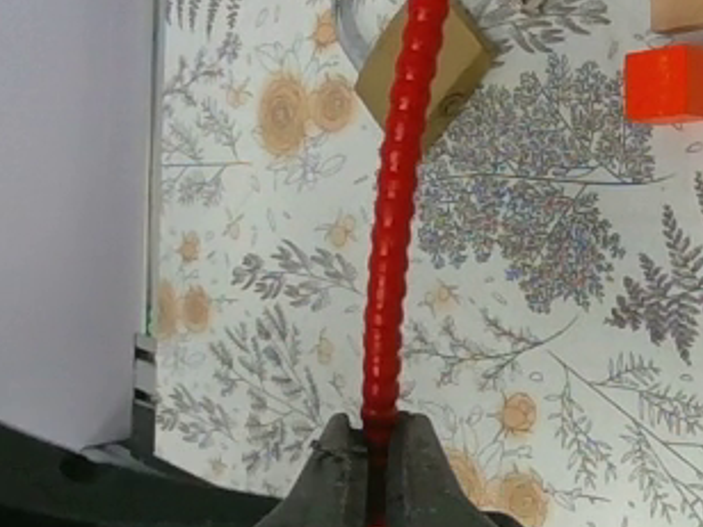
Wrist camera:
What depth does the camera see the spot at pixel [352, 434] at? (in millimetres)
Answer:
133 millimetres
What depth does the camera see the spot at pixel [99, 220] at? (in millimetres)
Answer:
717 millimetres
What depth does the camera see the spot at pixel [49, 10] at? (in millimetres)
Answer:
670 millimetres
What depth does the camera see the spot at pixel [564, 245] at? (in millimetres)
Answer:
415 millimetres
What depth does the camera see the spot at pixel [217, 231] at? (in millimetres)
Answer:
593 millimetres
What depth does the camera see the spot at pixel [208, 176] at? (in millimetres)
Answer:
599 millimetres
